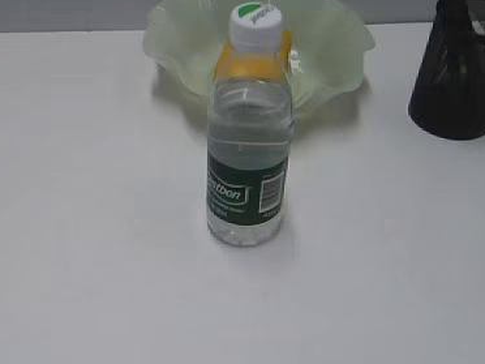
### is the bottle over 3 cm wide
Yes

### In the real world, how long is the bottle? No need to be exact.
The longest visible dimension of the bottle is 17 cm.

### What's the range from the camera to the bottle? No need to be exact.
The distance between the lens and the bottle is 40 cm.

